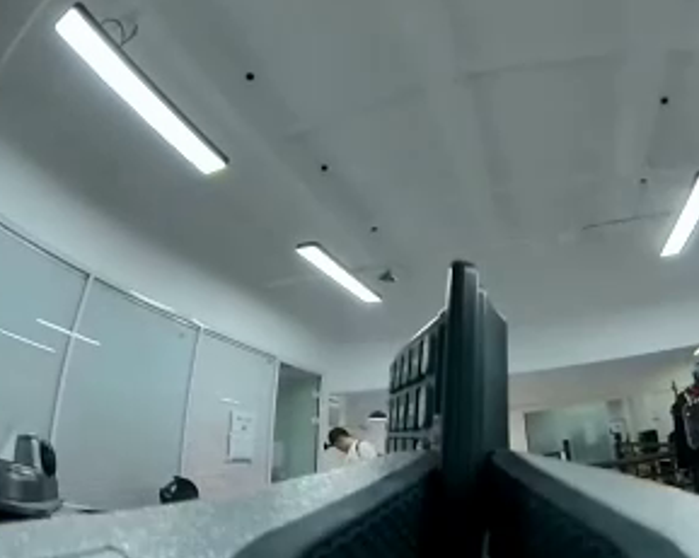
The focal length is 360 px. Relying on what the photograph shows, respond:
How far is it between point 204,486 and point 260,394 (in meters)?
1.079

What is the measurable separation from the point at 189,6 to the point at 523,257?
4.137 m

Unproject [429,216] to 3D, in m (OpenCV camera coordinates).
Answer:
(0.818, -0.667, 3.758)

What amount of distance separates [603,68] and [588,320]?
291.4 cm

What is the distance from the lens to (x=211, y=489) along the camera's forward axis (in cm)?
307.8

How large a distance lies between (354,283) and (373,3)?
2.235 meters

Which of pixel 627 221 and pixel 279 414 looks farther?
pixel 279 414

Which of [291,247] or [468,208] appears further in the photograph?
[291,247]

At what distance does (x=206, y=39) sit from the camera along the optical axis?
7.611 ft

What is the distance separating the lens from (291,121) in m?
2.895

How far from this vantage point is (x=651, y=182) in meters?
2.663

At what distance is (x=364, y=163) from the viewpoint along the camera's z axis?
10.517 feet

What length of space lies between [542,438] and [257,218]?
7.069 metres

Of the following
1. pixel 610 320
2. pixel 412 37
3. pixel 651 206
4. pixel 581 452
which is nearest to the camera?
pixel 412 37

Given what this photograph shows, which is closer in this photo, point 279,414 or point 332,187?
point 332,187

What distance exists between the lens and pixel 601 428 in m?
6.119

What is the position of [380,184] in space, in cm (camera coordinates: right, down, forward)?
(27.2, -89.0, 341.9)

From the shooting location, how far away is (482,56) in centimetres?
211.9

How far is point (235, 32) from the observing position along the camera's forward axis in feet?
7.415

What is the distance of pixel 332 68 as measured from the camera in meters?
2.422

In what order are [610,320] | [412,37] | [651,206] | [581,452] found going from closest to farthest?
[412,37]
[651,206]
[610,320]
[581,452]

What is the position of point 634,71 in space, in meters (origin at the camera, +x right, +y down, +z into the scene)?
(1.929, -1.544, 1.835)

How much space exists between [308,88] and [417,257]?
249.1cm
